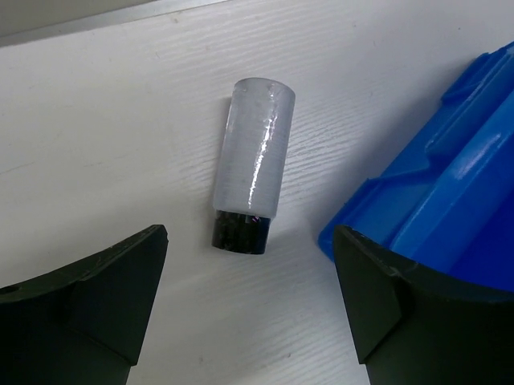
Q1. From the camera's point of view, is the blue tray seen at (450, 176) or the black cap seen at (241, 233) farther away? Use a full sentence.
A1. Of the black cap seen at (241, 233) and the blue tray seen at (450, 176), the one farther from the camera is the black cap.

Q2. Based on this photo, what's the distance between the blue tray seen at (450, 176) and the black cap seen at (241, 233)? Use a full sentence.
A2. From the blue tray seen at (450, 176) to the black cap seen at (241, 233) it is 9.4 cm.

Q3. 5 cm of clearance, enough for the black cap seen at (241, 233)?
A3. yes

